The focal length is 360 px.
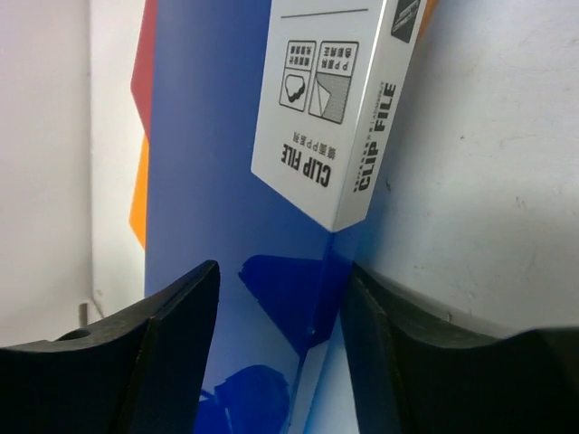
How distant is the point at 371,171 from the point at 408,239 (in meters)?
0.047

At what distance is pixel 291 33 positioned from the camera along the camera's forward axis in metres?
0.100

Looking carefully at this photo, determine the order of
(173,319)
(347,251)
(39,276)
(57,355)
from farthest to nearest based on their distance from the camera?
(39,276), (347,251), (173,319), (57,355)

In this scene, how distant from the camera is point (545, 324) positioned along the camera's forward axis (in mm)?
97

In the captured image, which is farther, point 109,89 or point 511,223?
point 109,89

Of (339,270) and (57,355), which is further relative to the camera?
(339,270)

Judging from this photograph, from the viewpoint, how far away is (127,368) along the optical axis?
2.65 inches

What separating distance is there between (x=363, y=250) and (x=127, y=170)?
340 mm

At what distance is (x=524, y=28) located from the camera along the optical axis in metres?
0.097

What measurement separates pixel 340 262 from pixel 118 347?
0.239 feet

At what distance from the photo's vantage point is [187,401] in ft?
0.341

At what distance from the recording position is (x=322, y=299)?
4.80 inches

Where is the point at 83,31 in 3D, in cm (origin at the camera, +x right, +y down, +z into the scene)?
(-30.0, -27.2, 51.0)

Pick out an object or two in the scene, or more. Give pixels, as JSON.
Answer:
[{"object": "blue cover", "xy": [218, 136]}]

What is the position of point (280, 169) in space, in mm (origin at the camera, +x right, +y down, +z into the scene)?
(-3, -15, 110)

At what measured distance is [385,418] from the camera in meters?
0.078

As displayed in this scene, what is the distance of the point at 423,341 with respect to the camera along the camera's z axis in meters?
0.064

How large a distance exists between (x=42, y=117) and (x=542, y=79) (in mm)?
595
